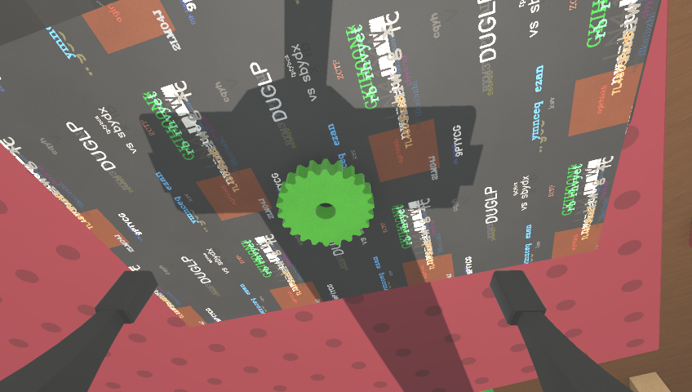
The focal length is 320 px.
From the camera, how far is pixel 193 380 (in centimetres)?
32.0

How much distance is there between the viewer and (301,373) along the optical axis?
315 millimetres

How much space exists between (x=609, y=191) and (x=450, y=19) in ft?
0.368

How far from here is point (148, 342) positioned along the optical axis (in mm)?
279

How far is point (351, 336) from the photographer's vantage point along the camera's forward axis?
27.6cm

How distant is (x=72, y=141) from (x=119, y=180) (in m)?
0.022

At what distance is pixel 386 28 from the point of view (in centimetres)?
10.6

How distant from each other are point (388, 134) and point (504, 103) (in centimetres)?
4.5

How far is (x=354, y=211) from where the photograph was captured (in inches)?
5.55

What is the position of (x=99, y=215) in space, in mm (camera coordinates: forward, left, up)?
(152, 117, -9)

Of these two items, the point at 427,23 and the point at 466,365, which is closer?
the point at 427,23

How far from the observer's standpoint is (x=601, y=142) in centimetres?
13.2

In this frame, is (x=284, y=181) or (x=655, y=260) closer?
(x=284, y=181)

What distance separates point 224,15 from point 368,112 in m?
0.058

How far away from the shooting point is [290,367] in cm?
30.7

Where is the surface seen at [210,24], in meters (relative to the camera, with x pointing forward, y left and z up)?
(0.105, 0.045, 0.056)

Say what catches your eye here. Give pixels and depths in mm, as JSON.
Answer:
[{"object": "gear", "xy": [326, 189], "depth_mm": 134}, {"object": "book", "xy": [350, 83], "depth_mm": 117}]

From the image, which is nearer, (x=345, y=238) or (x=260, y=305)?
(x=345, y=238)
